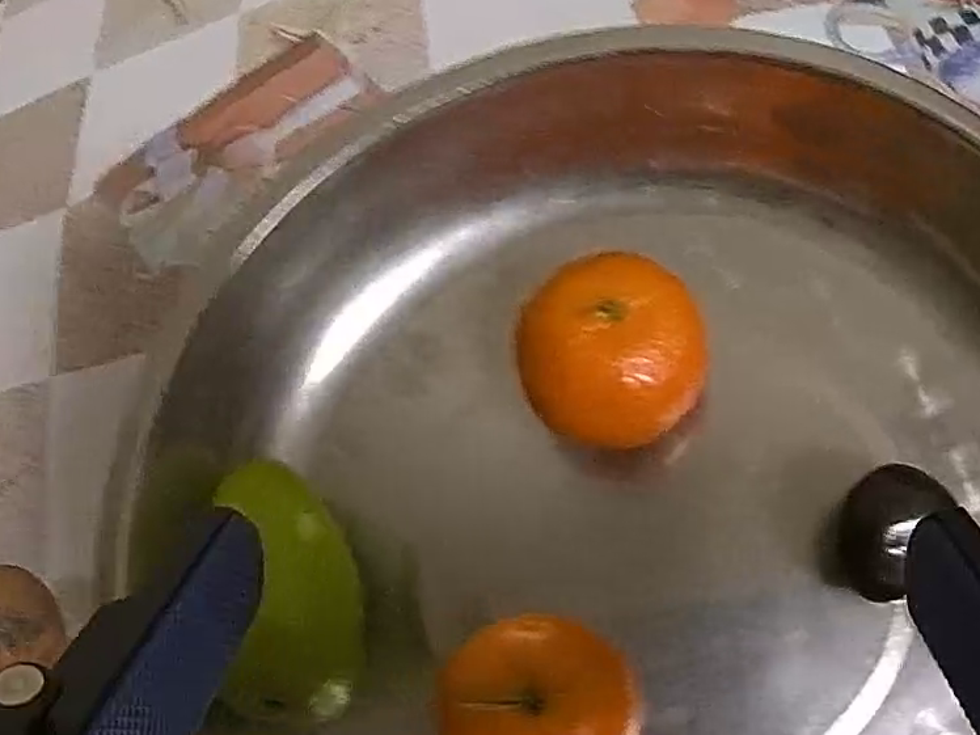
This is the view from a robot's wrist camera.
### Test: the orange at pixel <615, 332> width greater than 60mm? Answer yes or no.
No

